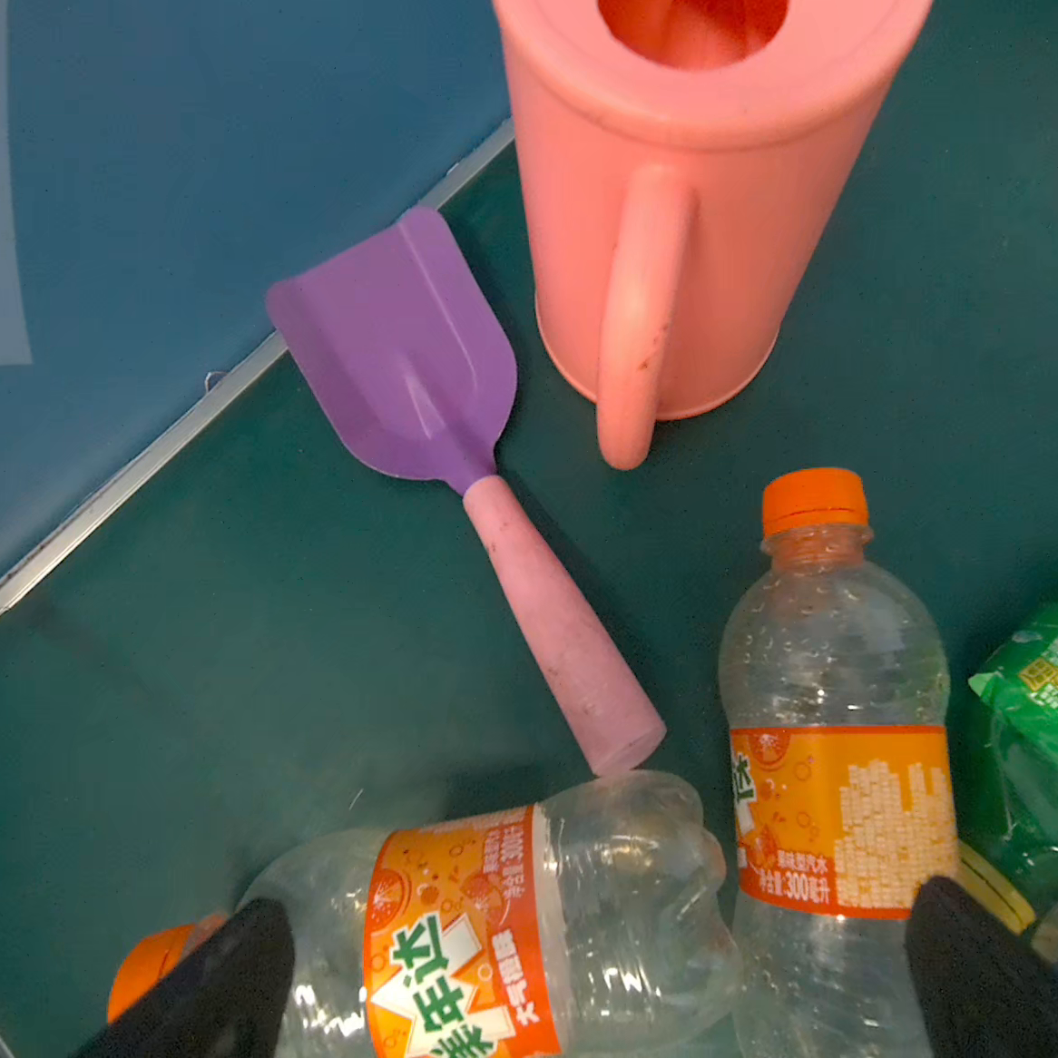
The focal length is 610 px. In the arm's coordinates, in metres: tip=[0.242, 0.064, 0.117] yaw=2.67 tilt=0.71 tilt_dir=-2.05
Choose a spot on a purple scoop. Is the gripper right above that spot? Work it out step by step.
Purple scoop: at (386, 322)
Going straight down, the gripper lands at: (583, 858)
Gap right in the image ≈ -0.072 m
Gap up in the image ≈ 0.166 m
Image right, in the arm's axes = (cos(yaw), sin(yaw)) = (cos(2.67), sin(2.67)) = (-0.891, 0.454)
Image up, in the arm's axes = (-sin(yaw), cos(yaw)) = (-0.454, -0.891)
Move = gap right * image right + gap up * image up = -0.072 * (-0.891, 0.454) + 0.166 * (-0.454, -0.891) = (-0.011, -0.181) m
Goal = tip + move = (0.242, 0.064) + (-0.011, -0.181) = (0.231, -0.117) m
Length of the move = sqrt((-0.011)^2 + (-0.181)^2) = 0.181 m
Lined up (within 0.02 m)? 0.181 >= 0.02, so no
